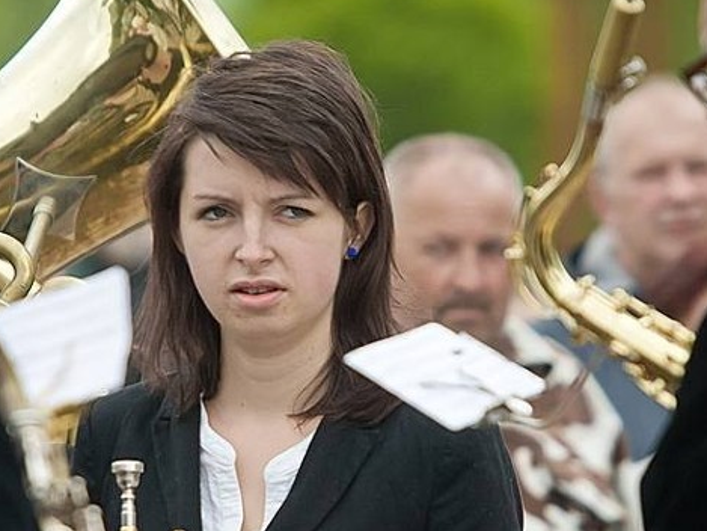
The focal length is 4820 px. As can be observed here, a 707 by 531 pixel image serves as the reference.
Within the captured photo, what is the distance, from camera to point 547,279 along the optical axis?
9203 millimetres

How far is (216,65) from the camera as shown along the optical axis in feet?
26.8

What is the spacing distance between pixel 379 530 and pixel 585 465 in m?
3.70

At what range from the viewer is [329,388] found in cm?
787

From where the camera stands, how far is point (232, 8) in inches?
2304

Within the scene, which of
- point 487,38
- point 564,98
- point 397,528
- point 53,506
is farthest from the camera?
point 487,38

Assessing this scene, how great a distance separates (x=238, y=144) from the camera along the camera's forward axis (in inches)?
306

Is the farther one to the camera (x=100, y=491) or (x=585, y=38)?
(x=585, y=38)

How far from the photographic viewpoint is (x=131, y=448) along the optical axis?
7.91m

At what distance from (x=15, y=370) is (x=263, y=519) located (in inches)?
83.1

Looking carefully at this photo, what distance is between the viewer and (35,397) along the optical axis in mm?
5533

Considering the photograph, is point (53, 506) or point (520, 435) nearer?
point (53, 506)

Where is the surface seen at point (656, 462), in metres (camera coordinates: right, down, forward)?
(0.39, 0.25, 6.15)

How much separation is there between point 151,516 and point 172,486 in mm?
59

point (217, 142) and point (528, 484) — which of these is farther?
point (528, 484)

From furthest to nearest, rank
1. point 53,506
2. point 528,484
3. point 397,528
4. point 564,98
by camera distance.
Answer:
point 564,98 → point 528,484 → point 397,528 → point 53,506

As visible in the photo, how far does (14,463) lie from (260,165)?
263 centimetres

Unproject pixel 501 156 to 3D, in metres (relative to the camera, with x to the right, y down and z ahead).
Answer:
(0.41, -0.30, 13.46)

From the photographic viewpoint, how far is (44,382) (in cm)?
556

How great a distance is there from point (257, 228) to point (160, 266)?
62 centimetres

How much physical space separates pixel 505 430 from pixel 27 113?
2.50m

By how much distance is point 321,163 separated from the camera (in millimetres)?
7760

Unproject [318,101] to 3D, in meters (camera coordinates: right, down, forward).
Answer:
(-0.06, -0.27, 7.82)
